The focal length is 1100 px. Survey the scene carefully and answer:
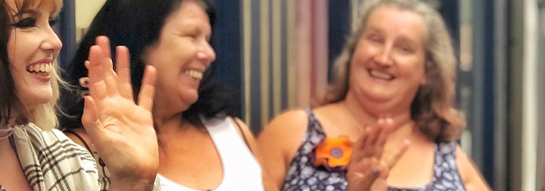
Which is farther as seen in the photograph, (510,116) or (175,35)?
(510,116)

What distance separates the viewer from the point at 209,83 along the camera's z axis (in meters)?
3.10

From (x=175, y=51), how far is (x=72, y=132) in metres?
0.42

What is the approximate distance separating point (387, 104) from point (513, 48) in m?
7.01

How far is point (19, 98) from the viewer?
2.15 metres

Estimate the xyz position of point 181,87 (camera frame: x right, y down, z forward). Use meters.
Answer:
(-0.24, -0.02, 2.92)

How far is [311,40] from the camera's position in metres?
5.97

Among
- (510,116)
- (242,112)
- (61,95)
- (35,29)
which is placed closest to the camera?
(35,29)

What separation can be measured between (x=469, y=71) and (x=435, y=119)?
18.6 ft

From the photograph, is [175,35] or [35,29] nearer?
[35,29]

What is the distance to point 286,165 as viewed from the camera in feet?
11.5

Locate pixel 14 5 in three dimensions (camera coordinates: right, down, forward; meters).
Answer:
(-0.51, -0.18, 2.14)

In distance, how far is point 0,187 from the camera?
2063 millimetres

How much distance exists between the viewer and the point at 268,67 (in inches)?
197

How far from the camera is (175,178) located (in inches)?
111

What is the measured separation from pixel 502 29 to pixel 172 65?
24.8 feet

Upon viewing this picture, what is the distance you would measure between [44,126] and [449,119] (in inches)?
71.4

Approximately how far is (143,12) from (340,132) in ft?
3.47

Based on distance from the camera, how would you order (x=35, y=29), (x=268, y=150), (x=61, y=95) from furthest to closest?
1. (x=268, y=150)
2. (x=61, y=95)
3. (x=35, y=29)

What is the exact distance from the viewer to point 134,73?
2814 millimetres

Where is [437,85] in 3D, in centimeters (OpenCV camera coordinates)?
(57, -3, 380)

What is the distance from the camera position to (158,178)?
2.59 metres

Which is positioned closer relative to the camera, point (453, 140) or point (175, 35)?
point (175, 35)
